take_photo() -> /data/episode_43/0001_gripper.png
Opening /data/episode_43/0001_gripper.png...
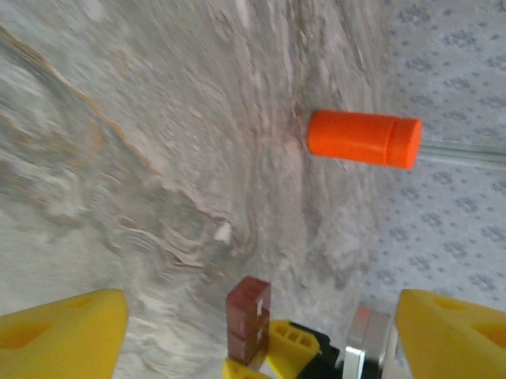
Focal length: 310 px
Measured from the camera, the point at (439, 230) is 76.1 centimeters away.
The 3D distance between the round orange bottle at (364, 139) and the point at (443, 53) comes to 36.8 centimeters.
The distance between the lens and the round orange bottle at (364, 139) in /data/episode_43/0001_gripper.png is 31.1 centimeters.
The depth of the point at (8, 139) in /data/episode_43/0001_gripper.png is 13.2 centimeters.
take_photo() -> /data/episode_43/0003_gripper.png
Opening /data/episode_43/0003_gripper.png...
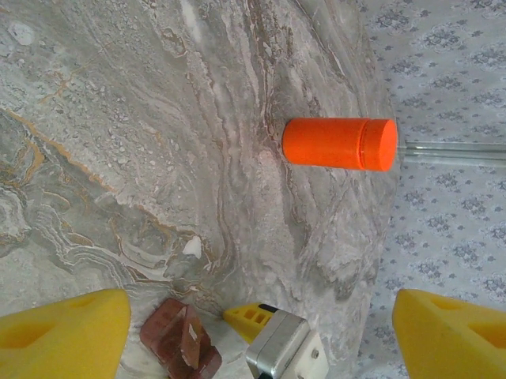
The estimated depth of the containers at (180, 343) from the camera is 22.0 centimeters.
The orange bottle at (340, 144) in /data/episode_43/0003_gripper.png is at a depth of 30.4 centimeters.
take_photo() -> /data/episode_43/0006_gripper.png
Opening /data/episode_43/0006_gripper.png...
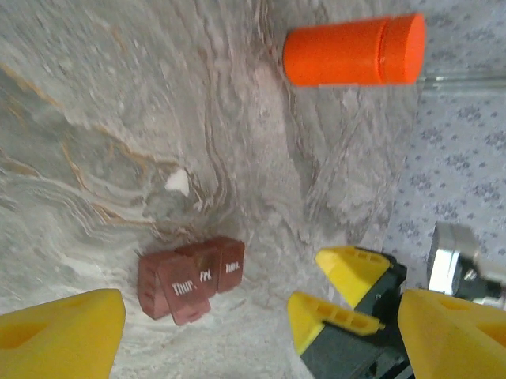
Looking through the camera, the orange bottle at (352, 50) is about 24.4 centimeters away.
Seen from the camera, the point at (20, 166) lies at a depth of 14.5 centimeters.
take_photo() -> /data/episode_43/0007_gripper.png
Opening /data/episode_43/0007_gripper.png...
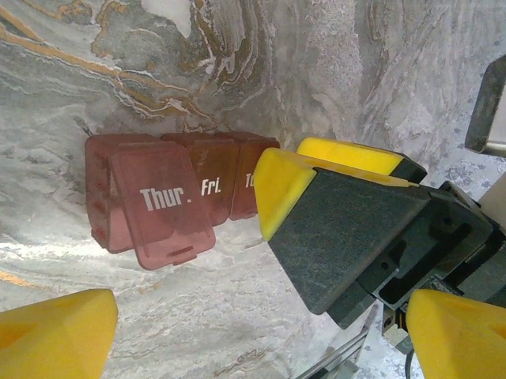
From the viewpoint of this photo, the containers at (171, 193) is 10.1 centimeters away.
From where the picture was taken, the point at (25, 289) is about 11.1 centimeters away.
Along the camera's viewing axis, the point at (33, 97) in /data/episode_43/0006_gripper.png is 14.5 centimeters out.
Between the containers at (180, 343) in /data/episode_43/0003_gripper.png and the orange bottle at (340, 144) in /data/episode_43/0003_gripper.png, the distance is 22.3 centimeters.
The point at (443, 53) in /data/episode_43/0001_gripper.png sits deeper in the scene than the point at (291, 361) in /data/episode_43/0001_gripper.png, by 27.4 centimeters.
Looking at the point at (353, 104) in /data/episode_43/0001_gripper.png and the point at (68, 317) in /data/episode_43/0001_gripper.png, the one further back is the point at (353, 104) in /data/episode_43/0001_gripper.png.
